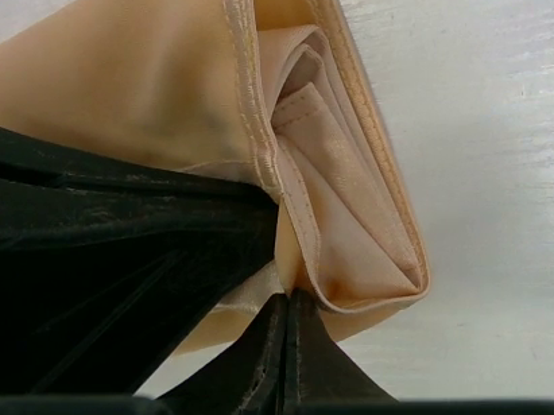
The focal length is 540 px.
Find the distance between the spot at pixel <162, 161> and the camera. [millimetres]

It's about 149 mm away.

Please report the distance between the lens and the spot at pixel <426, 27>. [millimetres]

Approximately 135 mm.

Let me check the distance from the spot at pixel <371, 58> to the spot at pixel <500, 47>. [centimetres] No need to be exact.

It comes to 3 cm.

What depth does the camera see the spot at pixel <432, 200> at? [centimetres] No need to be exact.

Estimated at 15 cm.

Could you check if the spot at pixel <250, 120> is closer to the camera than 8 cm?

Nope.

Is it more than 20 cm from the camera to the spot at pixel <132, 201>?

Nope.

